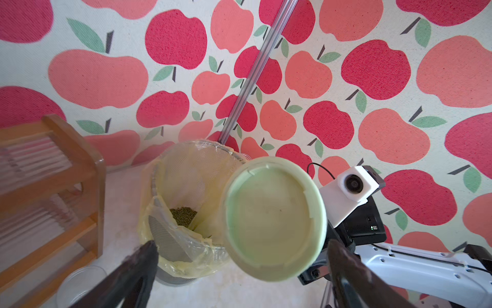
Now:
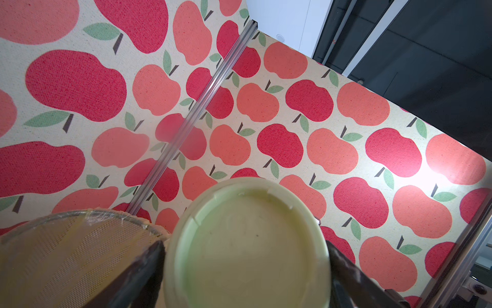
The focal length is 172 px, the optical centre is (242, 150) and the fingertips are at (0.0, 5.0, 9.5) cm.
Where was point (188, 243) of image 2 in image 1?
[241, 182]
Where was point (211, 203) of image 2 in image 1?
[262, 168]
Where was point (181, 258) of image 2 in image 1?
[233, 190]
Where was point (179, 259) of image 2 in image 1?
[232, 190]
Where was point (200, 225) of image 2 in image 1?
[253, 175]
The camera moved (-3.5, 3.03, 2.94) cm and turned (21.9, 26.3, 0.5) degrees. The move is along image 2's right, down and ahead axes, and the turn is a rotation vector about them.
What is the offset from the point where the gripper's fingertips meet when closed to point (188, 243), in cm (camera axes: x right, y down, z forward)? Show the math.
Same point in image 1: (241, 182)
Lens distortion: small
Without the rotation = (241, 182) rotated by (-21.9, -26.3, -0.5) degrees = (147, 271)
Shift in x = 147 - 188 = -41 px
Pixels from centre = 147 - 242 = -95 px
Depth = (focal length * move right - pixels from centre * move ahead) / shift = (172 * (-3.5) - (-95) * 2.94) / (-41) = (-602 - (-279.3)) / (-41) = -322.7 / (-41) = 7.9 cm
Right of the camera ~ -2.5 cm
Down from the camera ~ 3.9 cm
Offset = (right, down, depth) - fingertips = (-2.5, 3.9, 7.9) - (0.0, 5.0, 9.5) = (-2.5, -1.1, -1.6) cm
Would the fingertips close on that exact spot? maybe
